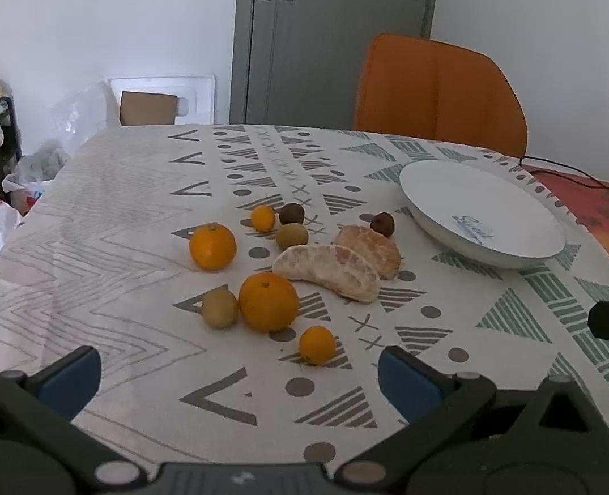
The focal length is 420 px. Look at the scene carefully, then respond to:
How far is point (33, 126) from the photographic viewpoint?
1.580 m

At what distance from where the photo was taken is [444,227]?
379 mm

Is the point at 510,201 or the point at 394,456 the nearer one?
the point at 394,456

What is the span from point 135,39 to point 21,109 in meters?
0.625

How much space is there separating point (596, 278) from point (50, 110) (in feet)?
6.139

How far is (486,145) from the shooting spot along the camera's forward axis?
3.170ft

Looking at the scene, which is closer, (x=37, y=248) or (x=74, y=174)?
(x=37, y=248)

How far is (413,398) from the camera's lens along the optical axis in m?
0.111

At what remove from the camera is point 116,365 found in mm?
240

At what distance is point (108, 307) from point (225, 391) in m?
0.111

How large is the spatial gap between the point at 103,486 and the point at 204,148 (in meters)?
0.523

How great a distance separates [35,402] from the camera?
71mm

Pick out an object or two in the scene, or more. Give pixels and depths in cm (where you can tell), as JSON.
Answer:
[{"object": "dark red round fruit", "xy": [382, 224], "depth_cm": 41.1}, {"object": "large orange", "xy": [268, 301], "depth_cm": 28.0}, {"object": "brownish-green kiwi", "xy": [220, 307], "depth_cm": 28.1}, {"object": "wide white ceramic bowl", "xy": [481, 231]}, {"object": "medium orange", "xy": [212, 246], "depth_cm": 32.6}, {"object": "patterned white tabletop", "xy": [132, 268], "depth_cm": 32.0}]

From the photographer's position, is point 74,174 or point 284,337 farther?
point 74,174

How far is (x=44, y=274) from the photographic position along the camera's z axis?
294mm

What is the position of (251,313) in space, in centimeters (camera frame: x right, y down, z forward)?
(-3.5, 4.5, 28.1)

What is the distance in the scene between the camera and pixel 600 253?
0.456 meters

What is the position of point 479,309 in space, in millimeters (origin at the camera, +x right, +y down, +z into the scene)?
(156, 54, 348)
